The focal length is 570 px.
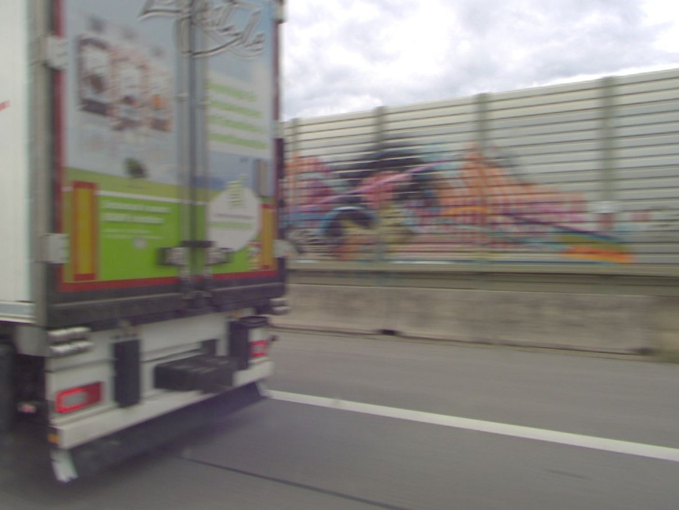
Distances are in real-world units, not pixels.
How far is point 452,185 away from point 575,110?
2335 mm

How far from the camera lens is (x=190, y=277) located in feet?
8.52

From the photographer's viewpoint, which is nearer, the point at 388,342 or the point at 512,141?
the point at 388,342

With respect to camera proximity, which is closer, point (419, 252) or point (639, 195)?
point (639, 195)

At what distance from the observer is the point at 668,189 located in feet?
31.7

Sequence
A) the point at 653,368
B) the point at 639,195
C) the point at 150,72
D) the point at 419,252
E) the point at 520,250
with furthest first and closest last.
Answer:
the point at 419,252, the point at 520,250, the point at 639,195, the point at 653,368, the point at 150,72

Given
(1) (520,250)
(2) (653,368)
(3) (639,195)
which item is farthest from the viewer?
(1) (520,250)

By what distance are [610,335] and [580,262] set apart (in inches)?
71.1

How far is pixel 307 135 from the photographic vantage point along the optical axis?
3.85 metres

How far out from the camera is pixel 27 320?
9.87 ft

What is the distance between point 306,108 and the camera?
12.8 ft

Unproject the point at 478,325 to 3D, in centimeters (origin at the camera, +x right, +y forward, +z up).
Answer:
(219, 940, -109)

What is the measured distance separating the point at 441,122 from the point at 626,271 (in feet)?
13.2

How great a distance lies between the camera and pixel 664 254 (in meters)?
9.65

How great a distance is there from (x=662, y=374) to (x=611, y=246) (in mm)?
2840

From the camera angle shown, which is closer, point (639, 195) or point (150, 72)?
point (150, 72)

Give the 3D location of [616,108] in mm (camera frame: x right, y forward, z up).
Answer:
(4497, 9931, 2316)

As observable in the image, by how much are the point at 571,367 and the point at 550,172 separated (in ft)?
12.2

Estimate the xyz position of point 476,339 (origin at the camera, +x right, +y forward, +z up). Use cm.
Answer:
(211, 930, -128)

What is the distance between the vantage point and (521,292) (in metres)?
10.5

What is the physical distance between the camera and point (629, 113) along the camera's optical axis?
9.90 m

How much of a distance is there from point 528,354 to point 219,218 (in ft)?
23.3

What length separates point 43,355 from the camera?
5.12m
